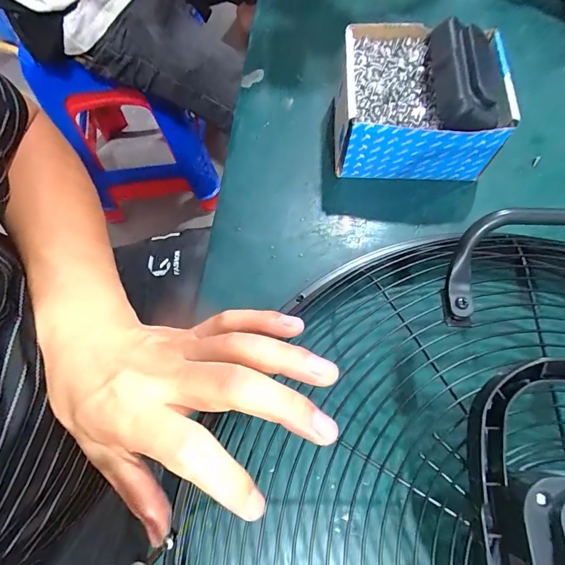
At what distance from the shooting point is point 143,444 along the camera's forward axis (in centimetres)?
17.9

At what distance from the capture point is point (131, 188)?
109.1cm

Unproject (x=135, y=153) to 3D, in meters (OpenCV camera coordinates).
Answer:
(-0.521, -0.457, 1.357)

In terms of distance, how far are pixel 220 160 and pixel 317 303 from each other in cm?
99.6

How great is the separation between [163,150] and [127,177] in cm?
36.8

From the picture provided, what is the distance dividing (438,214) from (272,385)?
246 millimetres

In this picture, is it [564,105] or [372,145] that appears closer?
[372,145]

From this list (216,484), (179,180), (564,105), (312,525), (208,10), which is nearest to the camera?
(216,484)

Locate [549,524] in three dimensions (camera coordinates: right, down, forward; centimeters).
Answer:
(12.0, 10.9, 17.2)

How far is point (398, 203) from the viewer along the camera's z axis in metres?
0.353

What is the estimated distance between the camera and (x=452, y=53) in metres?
0.301

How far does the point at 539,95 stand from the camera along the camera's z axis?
376mm

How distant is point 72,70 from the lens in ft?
2.556

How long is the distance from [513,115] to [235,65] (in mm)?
470

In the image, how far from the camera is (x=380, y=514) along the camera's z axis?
265 millimetres

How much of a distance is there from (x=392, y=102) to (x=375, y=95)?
0.051 ft

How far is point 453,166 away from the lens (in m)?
0.331

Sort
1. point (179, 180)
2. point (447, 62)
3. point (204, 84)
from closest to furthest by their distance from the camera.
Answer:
point (447, 62) < point (204, 84) < point (179, 180)

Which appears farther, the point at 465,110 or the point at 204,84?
the point at 204,84

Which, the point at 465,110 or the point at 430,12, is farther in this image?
the point at 430,12

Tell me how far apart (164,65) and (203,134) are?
440 millimetres

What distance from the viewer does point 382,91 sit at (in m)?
0.323

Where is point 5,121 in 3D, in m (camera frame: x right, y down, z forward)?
(-0.201, -0.117, 0.277)
